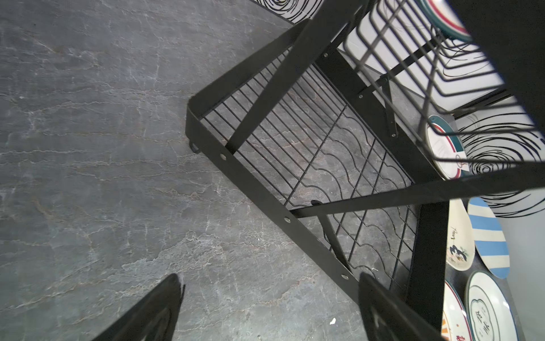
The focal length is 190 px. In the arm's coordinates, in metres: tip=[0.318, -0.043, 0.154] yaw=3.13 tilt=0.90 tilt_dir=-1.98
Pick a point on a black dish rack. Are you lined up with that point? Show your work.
Black dish rack: pixel (290, 123)
Going straight down, the gripper lands at: (213, 262)
Gap right in the picture: about 0.111 m
Gap up in the picture: about 0.199 m
Picture right, in the arm's axes = (cos(yaw), sin(yaw)) = (cos(3.13), sin(3.13)) = (-1.000, 0.012)
Picture up, in the arm's axes = (-sin(yaw), cos(yaw)) = (-0.012, -1.000)
Move = gap right * picture right + gap up * picture up = 0.111 * (-1.000, 0.012) + 0.199 * (-0.012, -1.000) = (-0.113, -0.198) m
Goal = tip + move = (0.318, -0.043) + (-0.113, -0.198) = (0.205, -0.241) m
Length of the move = sqrt((-0.113)^2 + (-0.198)^2) = 0.228 m
Lined up (within 0.02 m)? 0.228 >= 0.02, so no
